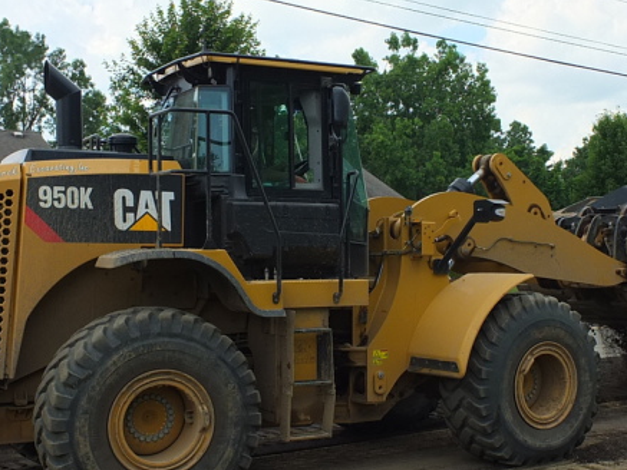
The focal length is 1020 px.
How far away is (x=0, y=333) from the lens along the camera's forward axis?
6.54 metres

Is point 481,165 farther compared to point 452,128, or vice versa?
point 452,128

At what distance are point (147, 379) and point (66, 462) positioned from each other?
0.69 metres

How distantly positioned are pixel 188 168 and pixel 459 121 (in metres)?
50.2

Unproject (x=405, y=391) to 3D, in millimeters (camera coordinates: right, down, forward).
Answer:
(753, 1287, 8319)

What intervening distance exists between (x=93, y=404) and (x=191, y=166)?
1946 mm

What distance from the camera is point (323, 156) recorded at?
7.70 metres

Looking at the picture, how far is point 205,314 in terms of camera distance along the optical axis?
753cm

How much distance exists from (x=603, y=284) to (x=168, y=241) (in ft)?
15.5

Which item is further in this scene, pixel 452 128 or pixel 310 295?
pixel 452 128

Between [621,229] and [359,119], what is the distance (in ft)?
142

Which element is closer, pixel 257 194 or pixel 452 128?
pixel 257 194

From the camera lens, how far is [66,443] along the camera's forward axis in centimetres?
615

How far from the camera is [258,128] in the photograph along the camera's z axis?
746 cm

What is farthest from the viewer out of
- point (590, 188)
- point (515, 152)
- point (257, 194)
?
point (515, 152)

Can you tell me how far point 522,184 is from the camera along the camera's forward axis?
363 inches

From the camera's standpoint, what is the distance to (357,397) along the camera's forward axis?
7992mm

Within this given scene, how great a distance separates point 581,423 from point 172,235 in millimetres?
3700

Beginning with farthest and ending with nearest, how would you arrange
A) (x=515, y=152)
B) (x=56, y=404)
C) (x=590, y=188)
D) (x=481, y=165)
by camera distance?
(x=515, y=152) → (x=590, y=188) → (x=481, y=165) → (x=56, y=404)

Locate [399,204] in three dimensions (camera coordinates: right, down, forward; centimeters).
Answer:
(75, -27, 892)

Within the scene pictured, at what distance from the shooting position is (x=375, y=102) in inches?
2252

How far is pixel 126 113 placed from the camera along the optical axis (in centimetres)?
2155

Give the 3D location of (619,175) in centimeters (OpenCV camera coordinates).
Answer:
(1066, -209, 3524)
